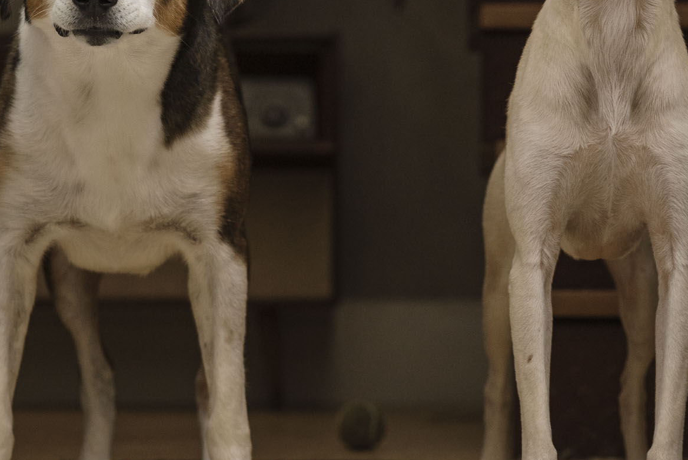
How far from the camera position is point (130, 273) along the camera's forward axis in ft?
8.70

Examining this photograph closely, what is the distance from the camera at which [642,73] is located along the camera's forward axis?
2.14 meters

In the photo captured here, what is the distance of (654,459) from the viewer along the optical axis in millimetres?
2082

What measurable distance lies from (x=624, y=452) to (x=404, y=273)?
2.23 m

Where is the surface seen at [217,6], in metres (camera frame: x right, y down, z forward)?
(-0.24, -0.42, 2.36)

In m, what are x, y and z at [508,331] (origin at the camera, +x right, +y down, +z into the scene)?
(0.35, 0.21, 2.67)

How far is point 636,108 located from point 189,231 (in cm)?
88

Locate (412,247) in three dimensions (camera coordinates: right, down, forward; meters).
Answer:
(0.29, 0.07, 5.29)

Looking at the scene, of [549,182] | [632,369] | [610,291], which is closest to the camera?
[549,182]

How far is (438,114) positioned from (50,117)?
10.2 feet

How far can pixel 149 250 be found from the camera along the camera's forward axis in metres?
2.50

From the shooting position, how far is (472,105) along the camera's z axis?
530 cm

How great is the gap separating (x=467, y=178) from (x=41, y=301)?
1.83 meters

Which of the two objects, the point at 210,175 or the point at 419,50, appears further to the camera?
the point at 419,50

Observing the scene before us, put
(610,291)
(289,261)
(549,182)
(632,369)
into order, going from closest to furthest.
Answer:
(549,182)
(632,369)
(610,291)
(289,261)

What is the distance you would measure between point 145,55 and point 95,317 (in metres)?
0.76

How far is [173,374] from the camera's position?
5.24 meters

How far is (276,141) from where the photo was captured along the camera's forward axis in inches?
183

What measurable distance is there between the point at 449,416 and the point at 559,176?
2.76m

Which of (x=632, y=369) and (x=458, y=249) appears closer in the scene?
(x=632, y=369)

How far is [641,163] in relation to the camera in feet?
7.03

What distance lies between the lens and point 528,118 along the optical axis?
7.14ft
